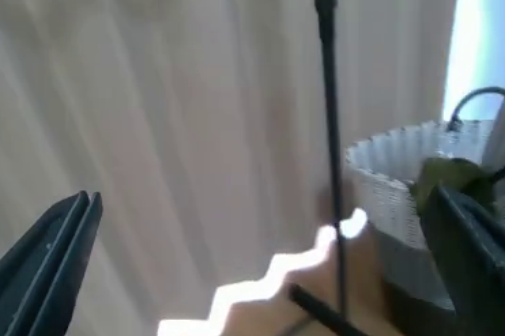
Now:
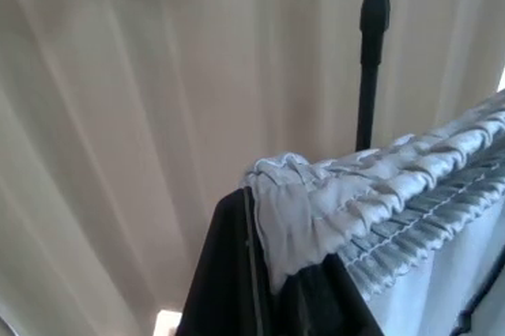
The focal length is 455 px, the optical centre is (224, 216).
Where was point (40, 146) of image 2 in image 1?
[52, 143]
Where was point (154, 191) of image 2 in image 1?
[154, 186]
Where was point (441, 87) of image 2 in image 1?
[397, 87]
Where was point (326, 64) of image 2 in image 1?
[294, 66]
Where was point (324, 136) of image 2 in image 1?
[301, 133]
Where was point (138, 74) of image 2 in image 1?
[134, 75]
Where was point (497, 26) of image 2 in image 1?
[436, 32]
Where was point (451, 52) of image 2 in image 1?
[400, 55]
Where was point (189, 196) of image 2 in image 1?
[186, 193]
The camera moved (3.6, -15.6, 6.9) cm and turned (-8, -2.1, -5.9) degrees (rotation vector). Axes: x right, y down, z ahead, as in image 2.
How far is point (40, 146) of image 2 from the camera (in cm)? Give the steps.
Same point in image 1: (52, 143)
Lens distortion: small
Without the rotation = (52, 143) rotated by (8, 2.1, 5.9) degrees = (77, 60)
Disparity in y = 60 - 146 = -86 px
Pixels from centre = 60 - 216 = -156 px
Depth = (focal length * move down - pixels from centre * move ahead) / disparity = (455 * (-15.6) - (-156) * 6.9) / (-86) = (-7098 - (-1076.4)) / (-86) = -6021.6 / (-86) = 70.0 cm
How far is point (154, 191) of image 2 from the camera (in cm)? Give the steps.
Same point in image 1: (154, 186)
Lens distortion: small
Without the rotation = (154, 186) rotated by (8, 2.1, 5.9) degrees = (177, 115)
Disparity in y = 115 - 191 = -76 px
Pixels from centre = 115 - 216 = -101 px
Depth = (focal length * move down - pixels from centre * move ahead) / disparity = (455 * (-15.6) - (-101) * 6.9) / (-76) = (-7098 - (-696.9)) / (-76) = -6401.1 / (-76) = 84.2 cm
